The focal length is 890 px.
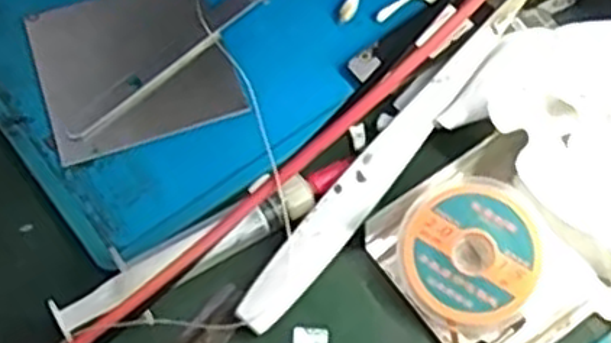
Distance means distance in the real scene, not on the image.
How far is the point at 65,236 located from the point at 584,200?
0.17 m

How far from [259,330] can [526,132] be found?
4.08 inches

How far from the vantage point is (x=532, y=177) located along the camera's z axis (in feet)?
0.94

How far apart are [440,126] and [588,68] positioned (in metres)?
0.05

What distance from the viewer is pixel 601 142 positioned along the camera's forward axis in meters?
0.29

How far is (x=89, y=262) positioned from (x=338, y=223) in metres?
0.08

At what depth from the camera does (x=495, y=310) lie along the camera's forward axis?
0.893 feet

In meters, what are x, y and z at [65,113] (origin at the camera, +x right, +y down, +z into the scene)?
(-0.083, -0.020, 0.307)

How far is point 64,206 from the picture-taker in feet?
0.96

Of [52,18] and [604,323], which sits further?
[52,18]

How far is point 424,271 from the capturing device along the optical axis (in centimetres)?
27.4

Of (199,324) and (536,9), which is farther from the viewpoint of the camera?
(536,9)

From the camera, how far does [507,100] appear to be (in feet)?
0.95

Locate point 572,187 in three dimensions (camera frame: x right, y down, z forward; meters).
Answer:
(0.085, 0.005, 0.290)

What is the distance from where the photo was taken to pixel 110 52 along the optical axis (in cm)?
32.0

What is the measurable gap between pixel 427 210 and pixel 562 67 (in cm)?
7.0

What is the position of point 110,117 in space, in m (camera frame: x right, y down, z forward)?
(-0.067, -0.019, 0.306)

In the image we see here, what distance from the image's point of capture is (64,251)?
0.940ft

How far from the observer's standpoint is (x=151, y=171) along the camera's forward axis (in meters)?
0.30

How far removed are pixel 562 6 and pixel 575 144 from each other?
6.6cm
